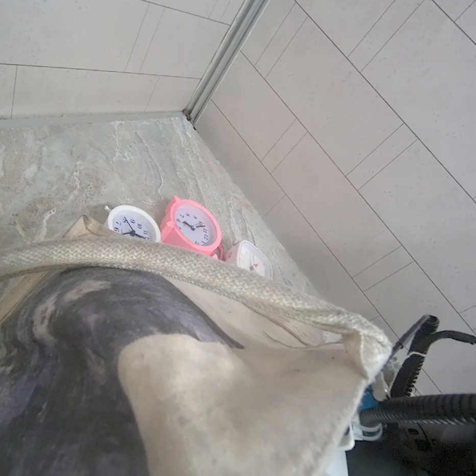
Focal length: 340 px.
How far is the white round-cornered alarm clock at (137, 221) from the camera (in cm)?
54.3
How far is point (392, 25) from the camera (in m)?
0.58
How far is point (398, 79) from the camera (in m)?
0.60
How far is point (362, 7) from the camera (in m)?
0.60
